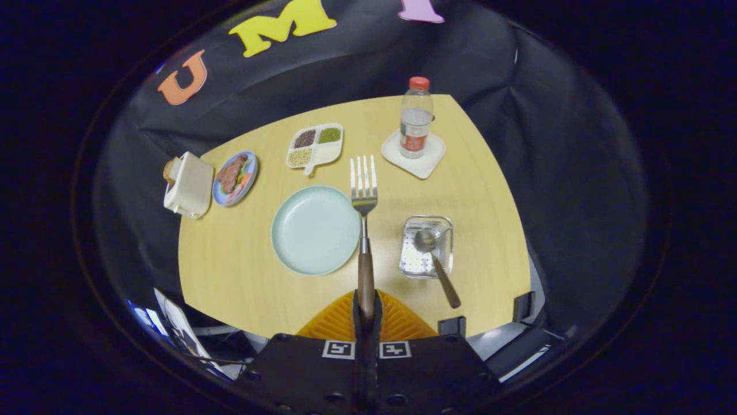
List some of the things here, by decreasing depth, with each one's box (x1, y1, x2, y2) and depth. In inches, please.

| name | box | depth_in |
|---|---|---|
| blue oval plate | [212, 151, 258, 206] | 17.8 |
| white divided dish | [286, 123, 344, 176] | 17.6 |
| white divided dish | [382, 129, 446, 179] | 15.9 |
| light blue plate | [271, 186, 360, 276] | 14.7 |
| spoon with wooden handle | [414, 229, 461, 308] | 12.7 |
| plastic bottle | [400, 77, 433, 159] | 11.0 |

